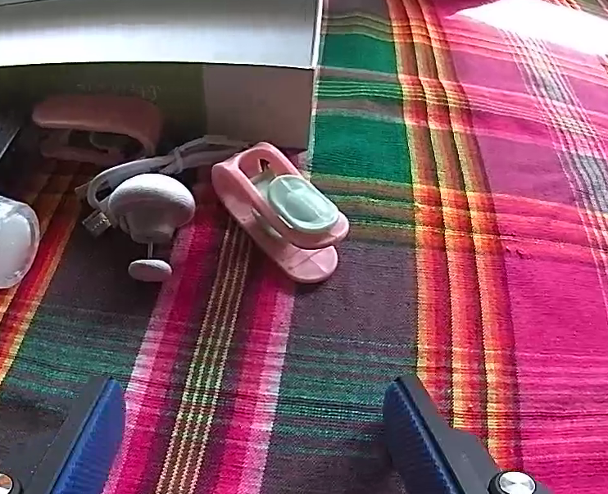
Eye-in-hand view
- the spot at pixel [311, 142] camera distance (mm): 188
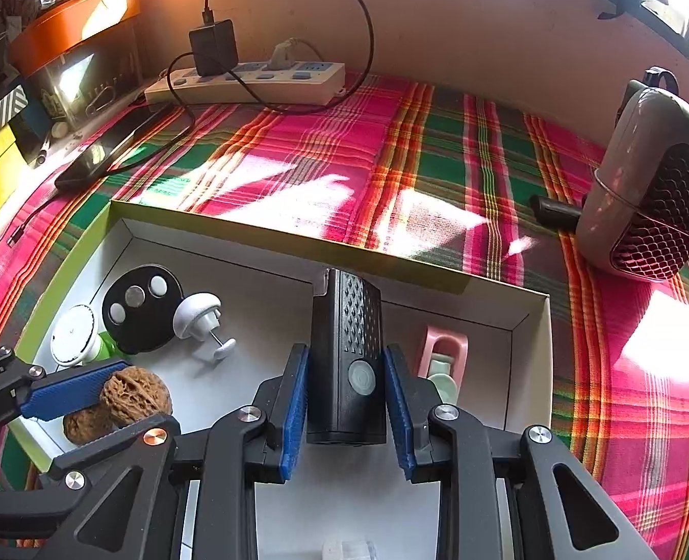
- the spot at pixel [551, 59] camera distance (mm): 234
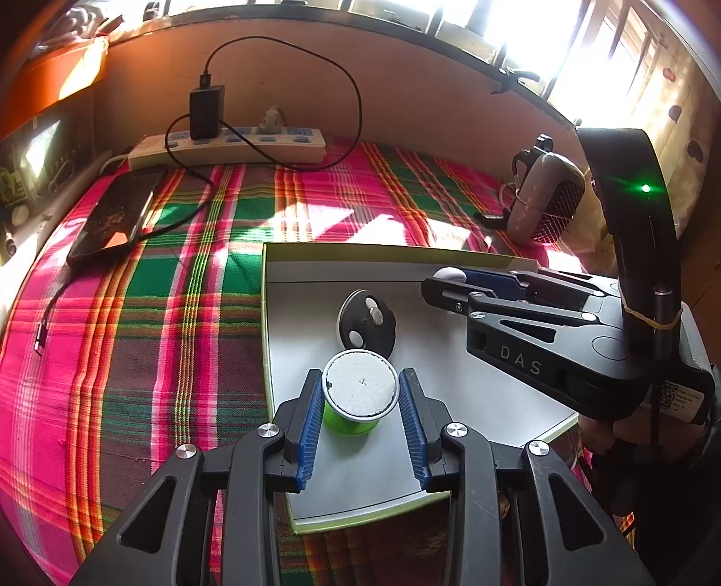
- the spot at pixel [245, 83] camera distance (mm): 283
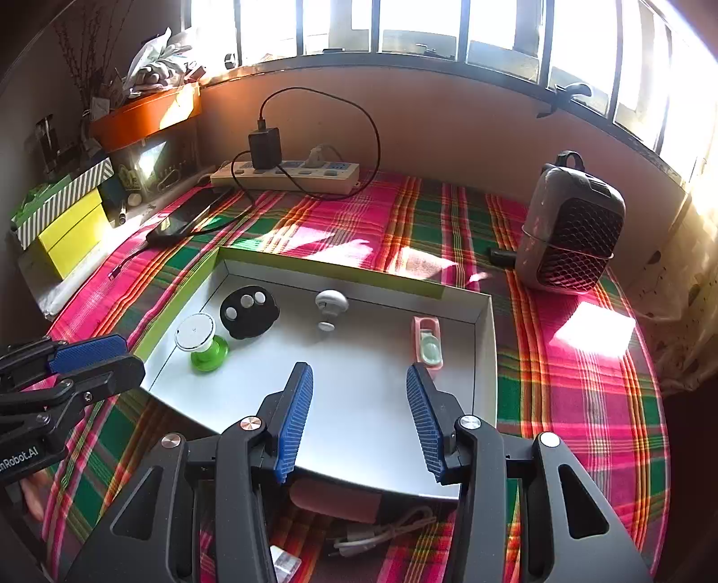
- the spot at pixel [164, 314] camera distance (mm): 177
